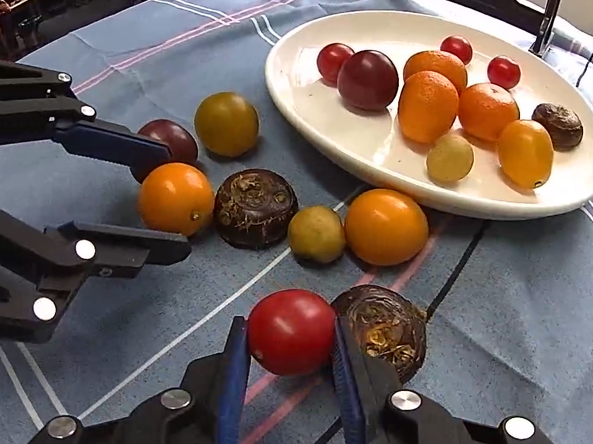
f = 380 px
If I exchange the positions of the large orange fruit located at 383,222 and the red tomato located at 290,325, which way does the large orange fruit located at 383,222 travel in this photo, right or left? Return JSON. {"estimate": "left"}
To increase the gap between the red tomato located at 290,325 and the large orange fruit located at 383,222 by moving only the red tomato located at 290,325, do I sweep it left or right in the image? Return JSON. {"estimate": "left"}
